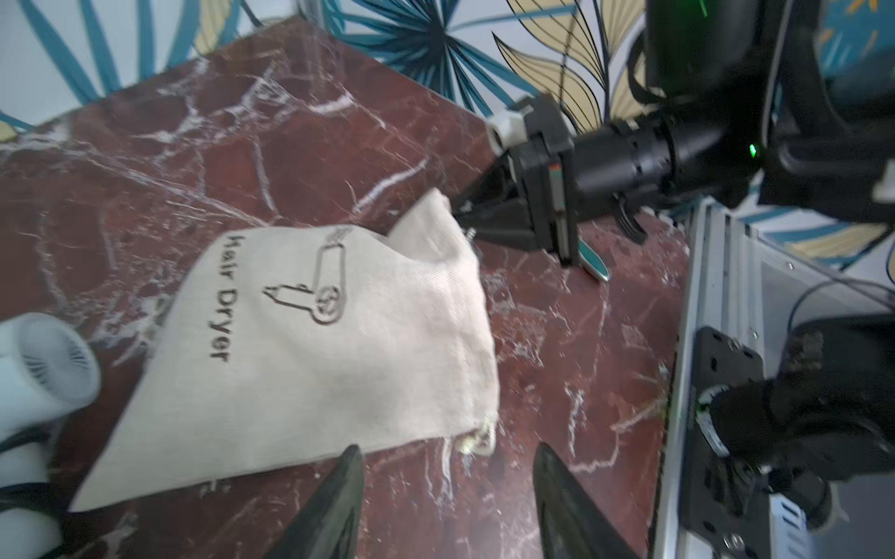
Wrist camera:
Must the end effector translate rightward to align with the beige bag near x=327, y=344? Format: JSON
=> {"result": false}
if the hand moves 0.13 m straight ahead, does it still fall short of the beige bag near x=327, y=344
Format: JSON
=> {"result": false}
